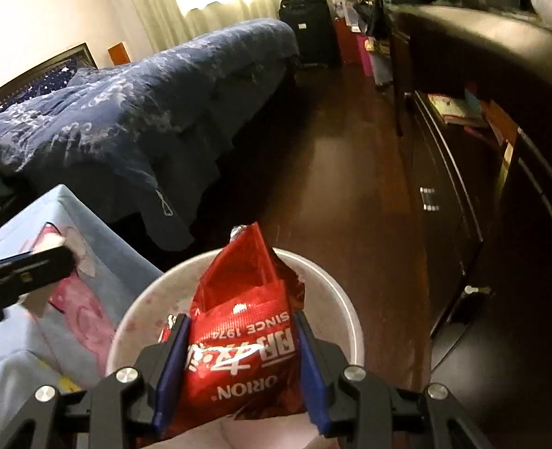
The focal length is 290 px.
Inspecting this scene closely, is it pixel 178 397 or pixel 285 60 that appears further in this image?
pixel 285 60

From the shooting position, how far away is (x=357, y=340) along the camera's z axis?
18.6cm

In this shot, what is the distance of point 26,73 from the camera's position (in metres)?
1.542

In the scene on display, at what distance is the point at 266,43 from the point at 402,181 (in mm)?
922

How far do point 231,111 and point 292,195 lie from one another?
1.349 ft

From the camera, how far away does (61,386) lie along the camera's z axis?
14.7cm

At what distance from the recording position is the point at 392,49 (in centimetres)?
92.0

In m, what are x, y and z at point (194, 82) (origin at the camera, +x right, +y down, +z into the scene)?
(-0.223, -0.420, 0.738)

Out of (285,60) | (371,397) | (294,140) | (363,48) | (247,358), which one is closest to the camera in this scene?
(371,397)

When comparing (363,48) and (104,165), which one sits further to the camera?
(363,48)

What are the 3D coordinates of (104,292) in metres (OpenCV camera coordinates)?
(-0.239, 0.093, 0.341)

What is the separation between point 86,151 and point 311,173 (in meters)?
0.832

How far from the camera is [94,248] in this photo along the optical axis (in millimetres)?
397

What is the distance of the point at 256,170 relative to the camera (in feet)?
3.985

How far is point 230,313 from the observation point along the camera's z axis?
0.336 feet

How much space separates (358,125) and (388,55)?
0.545m

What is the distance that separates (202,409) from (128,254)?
0.457 metres

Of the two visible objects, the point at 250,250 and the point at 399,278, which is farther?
the point at 399,278

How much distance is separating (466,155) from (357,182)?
1.958 ft

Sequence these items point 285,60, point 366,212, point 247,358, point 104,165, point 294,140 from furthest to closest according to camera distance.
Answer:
point 285,60
point 294,140
point 366,212
point 104,165
point 247,358

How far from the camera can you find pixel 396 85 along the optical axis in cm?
105.4

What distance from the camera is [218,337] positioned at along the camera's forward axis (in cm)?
9.3

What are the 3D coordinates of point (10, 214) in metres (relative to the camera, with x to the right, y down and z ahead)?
(-0.904, -0.060, 0.668)
